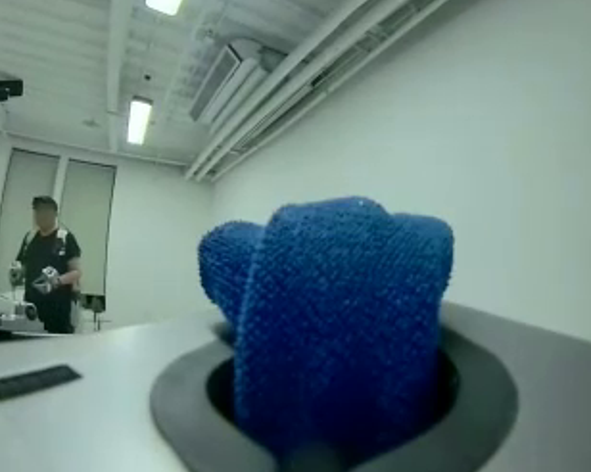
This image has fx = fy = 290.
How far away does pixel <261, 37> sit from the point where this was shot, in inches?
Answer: 72.0 inches
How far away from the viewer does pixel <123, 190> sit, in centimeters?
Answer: 411.9 centimeters
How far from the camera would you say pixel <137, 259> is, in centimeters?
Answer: 411.4 centimeters
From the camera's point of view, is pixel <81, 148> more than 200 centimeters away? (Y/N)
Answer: Y
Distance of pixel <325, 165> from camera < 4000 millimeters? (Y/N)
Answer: Y
